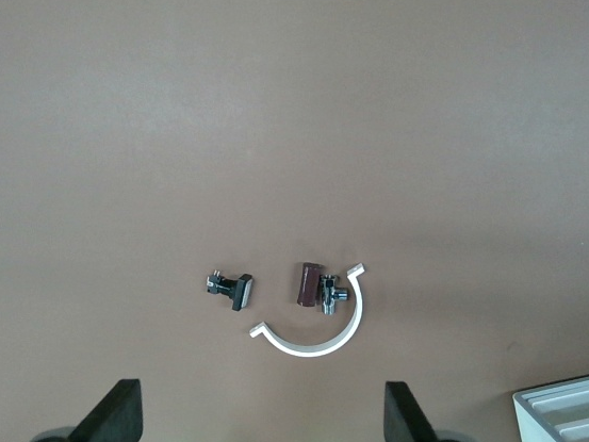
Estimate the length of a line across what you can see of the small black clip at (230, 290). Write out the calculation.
Physical span: about 6.5 cm
Edge pixels: (207, 288), (249, 293)
Span in the image = sqrt((249 - 207)^2 + (293 - 288)^2) = 42 px
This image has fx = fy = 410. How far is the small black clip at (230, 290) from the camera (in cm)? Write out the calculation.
Distance = focal length * physical span / span in the image = 410 * 6.5 / 42 = 63.5 cm
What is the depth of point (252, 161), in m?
0.59
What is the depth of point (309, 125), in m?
0.58
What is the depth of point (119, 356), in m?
0.66
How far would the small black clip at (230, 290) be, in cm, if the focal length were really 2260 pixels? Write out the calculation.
Distance = focal length * physical span / span in the image = 2260 * 6.5 / 42 = 349.8 cm
